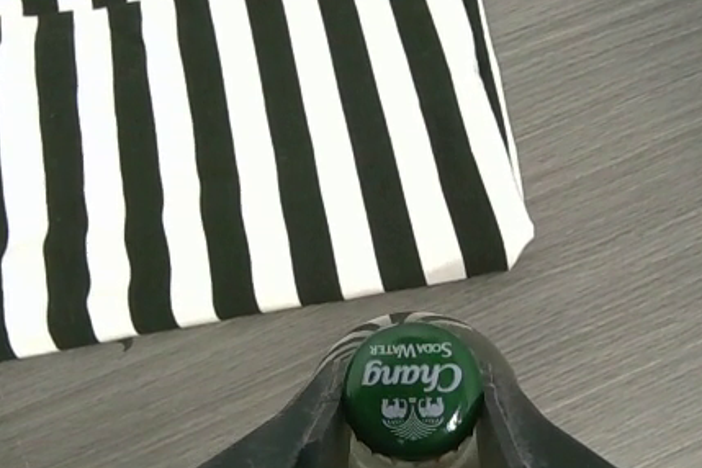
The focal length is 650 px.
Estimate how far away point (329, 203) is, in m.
0.303
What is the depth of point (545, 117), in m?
0.323
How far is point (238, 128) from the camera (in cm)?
31.8
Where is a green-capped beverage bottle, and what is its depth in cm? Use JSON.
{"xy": [411, 378], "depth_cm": 12.2}
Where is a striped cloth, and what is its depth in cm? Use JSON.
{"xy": [265, 133], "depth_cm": 31.6}
